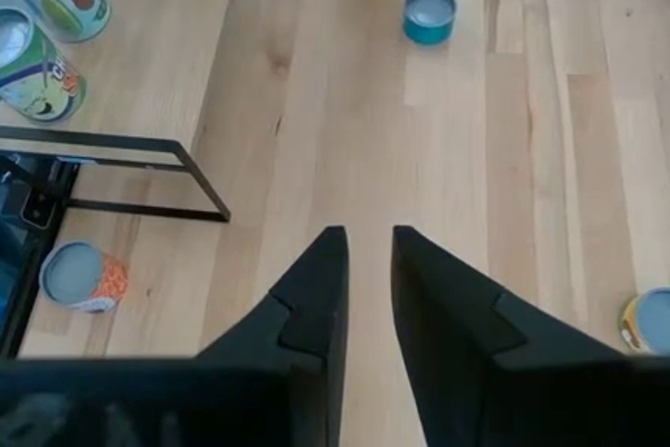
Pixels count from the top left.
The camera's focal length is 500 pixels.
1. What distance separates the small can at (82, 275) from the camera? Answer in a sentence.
The estimated depth of the small can at (82, 275) from the camera is 48.9 cm.
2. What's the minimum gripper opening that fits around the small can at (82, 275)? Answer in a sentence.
The small can at (82, 275) has a width of 8.4 cm.
